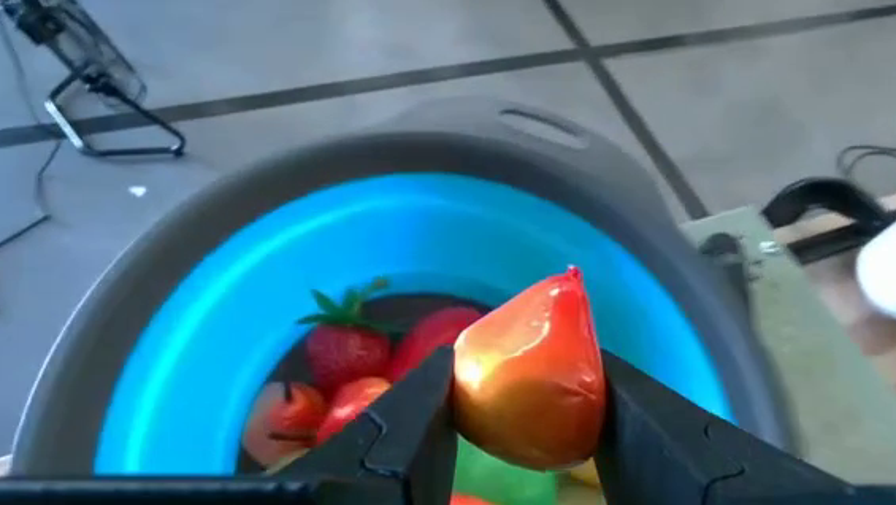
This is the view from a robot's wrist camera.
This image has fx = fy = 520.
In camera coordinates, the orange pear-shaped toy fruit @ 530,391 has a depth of 8.2 centimetres.
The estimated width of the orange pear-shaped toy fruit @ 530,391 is 2.4 centimetres.
